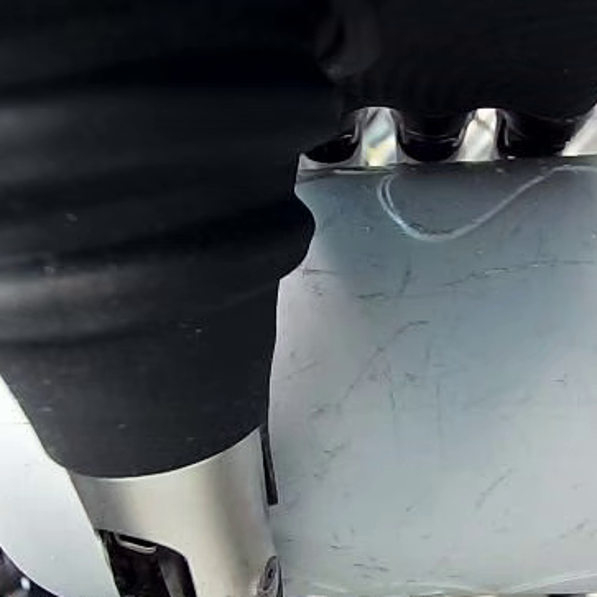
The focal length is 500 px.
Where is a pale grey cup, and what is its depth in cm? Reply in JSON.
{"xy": [559, 377], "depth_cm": 8.3}
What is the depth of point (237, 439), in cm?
6.4
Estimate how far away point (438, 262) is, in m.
0.086
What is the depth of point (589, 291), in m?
0.084
